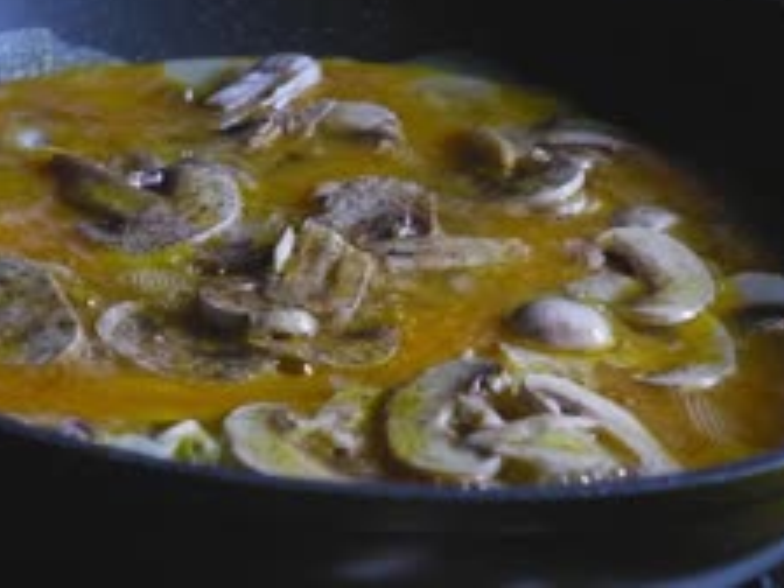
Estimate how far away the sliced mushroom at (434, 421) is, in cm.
81.8
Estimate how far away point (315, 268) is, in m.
0.88
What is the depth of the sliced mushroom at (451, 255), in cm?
89.6
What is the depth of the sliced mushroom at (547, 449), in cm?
80.9
